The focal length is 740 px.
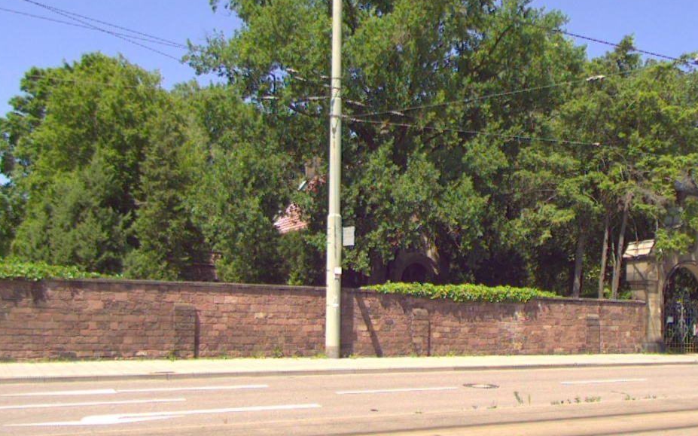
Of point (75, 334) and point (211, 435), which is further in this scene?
point (75, 334)

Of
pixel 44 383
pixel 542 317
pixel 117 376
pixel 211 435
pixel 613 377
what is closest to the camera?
pixel 211 435

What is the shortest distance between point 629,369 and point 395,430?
11.9 metres

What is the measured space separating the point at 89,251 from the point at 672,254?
23.8 meters

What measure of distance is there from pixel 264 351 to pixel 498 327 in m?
8.40

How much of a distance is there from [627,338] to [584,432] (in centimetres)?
1938

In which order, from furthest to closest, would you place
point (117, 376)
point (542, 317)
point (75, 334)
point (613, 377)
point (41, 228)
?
point (41, 228) > point (542, 317) > point (75, 334) > point (613, 377) > point (117, 376)

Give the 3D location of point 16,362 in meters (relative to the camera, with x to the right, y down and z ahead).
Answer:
(-7.17, 3.02, 16.18)

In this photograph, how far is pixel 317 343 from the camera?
21.3 metres

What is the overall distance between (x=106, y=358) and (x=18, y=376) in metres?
3.13

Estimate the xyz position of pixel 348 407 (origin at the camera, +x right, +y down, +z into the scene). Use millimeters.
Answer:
(-15, 2961, 11865)

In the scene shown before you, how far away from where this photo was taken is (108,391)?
1322 cm

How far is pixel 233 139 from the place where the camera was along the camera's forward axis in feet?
104

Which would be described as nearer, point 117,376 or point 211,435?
point 211,435

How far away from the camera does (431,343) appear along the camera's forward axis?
23130 millimetres

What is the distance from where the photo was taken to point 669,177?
29271mm

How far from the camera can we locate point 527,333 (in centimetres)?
2497

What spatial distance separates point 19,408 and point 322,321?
426 inches

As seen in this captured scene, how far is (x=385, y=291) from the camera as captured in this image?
22534mm

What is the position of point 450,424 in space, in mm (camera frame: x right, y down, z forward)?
(1386, 2700, 9851)

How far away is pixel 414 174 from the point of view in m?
28.2

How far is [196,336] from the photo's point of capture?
19.8 meters
